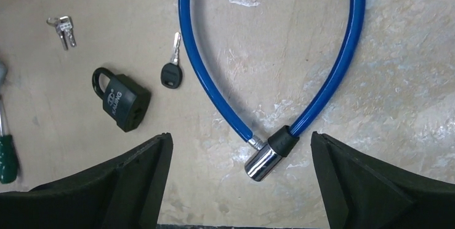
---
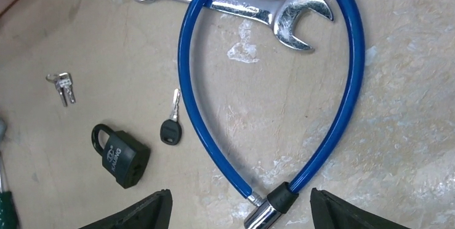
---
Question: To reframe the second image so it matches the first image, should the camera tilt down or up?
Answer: down

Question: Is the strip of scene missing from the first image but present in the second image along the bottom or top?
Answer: top

